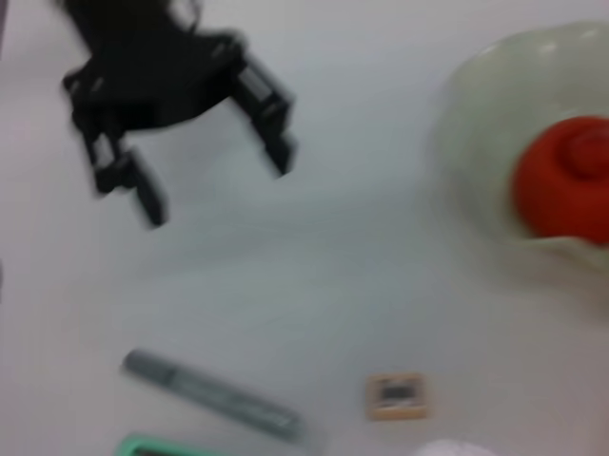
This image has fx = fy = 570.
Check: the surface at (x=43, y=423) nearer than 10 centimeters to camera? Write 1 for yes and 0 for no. 0
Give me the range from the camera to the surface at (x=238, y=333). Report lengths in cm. About 35 centimeters.
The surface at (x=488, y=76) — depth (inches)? About 16 inches.
